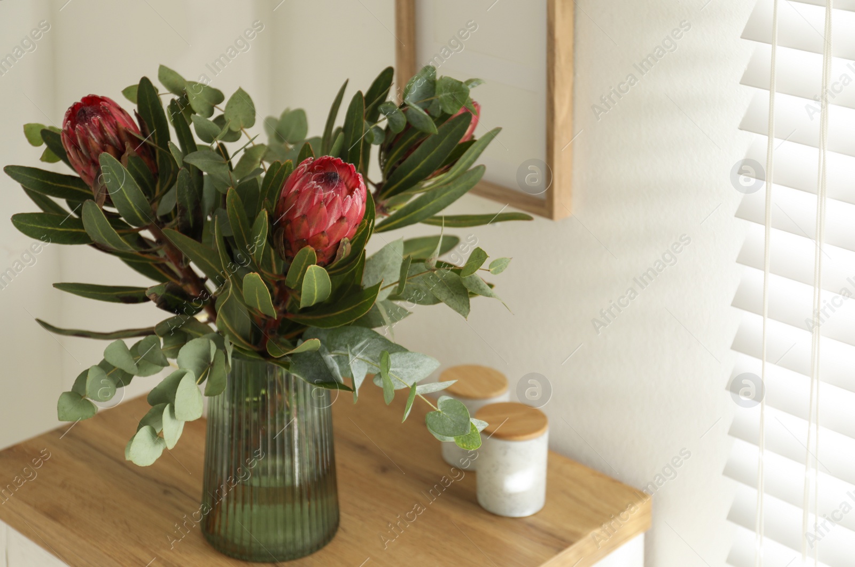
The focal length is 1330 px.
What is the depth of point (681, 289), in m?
1.491
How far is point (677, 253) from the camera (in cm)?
148.5
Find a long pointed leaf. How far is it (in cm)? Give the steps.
Location: (98, 333)
Edges: (36, 321), (154, 333)
Span in the image = √((154 - 36)² + (333 - 321)²) = 119 px
Physical span ≈ 12.2 cm
Distance = focal length × physical span / span in the image = 1330 × 12.2 / 119 = 136.4 cm
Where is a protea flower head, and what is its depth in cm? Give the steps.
Location: (319, 207)
Edges: (289, 259), (346, 163)
Span in the image = √((346 - 289)² + (259 - 163)²) = 112 px
Physical span ≈ 10.0 cm
Distance = focal length × physical span / span in the image = 1330 × 10.0 / 112 = 118.8 cm
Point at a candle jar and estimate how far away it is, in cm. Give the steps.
Location: (512, 459)
Edges: (511, 516), (513, 403)
Span in the image = √((513 - 511)² + (516 - 403)²) = 113 px
Physical span ≈ 13.0 cm
Distance = focal length × physical span / span in the image = 1330 × 13.0 / 113 = 153.0 cm
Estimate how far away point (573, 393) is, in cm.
164.7
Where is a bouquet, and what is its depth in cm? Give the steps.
Location: (265, 237)
Edges: (25, 233), (526, 216)
Span in the image = √((526 - 25)² + (233 - 216)²) = 501 px
Physical span ≈ 48.9 cm
Distance = focal length × physical span / span in the image = 1330 × 48.9 / 501 = 129.8 cm
